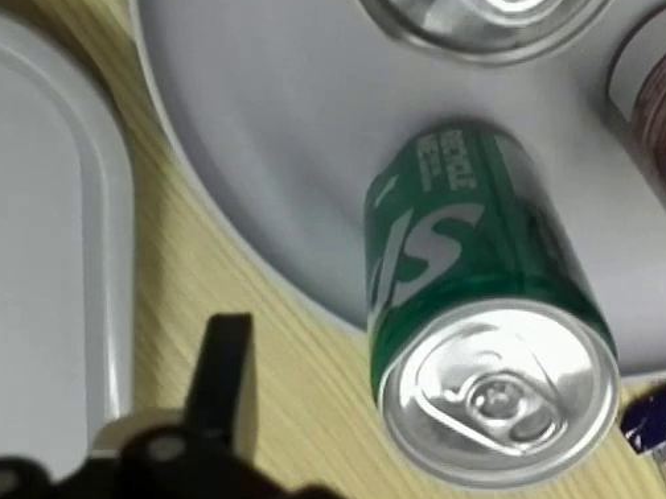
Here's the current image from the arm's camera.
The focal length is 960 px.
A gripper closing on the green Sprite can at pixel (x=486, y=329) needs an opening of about 0.052 metres.
